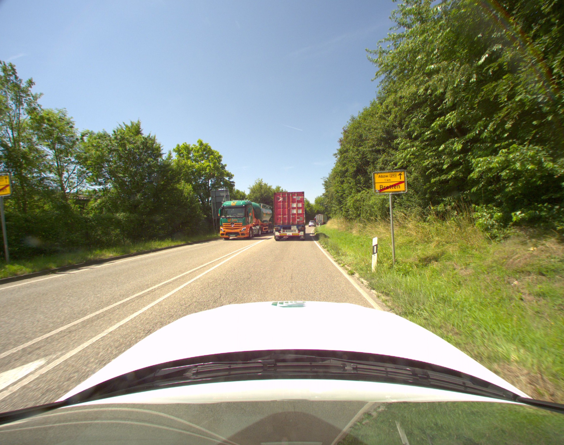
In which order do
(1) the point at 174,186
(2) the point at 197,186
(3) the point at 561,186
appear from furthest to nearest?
(2) the point at 197,186, (1) the point at 174,186, (3) the point at 561,186

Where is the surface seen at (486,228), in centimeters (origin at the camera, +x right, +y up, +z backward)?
(565, -19, -594)

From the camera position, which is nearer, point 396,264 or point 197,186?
point 396,264

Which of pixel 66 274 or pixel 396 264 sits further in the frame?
pixel 66 274

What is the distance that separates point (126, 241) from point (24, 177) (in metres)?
6.48

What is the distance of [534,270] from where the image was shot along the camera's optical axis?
4.13 m

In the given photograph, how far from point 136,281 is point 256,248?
22.2 ft

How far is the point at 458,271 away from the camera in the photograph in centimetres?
539

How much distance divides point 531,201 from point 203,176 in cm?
2961

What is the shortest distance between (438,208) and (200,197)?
95.6 feet

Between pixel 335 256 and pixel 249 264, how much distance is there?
356cm

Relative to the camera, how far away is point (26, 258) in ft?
28.0

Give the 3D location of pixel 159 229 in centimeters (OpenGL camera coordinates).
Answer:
(-1108, -70, -1848)

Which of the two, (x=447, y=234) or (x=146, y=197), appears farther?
(x=146, y=197)

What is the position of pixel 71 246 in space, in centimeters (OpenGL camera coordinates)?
(-1098, -125, -1079)

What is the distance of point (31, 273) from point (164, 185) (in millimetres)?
13192

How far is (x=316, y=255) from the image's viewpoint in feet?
29.9

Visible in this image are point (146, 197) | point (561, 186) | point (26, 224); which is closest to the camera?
point (561, 186)

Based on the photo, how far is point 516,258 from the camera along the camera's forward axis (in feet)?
14.9

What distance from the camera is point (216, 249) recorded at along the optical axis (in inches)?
474

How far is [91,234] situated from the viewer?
12.0 meters

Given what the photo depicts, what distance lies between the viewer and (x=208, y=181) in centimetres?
3164

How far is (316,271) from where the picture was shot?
619cm
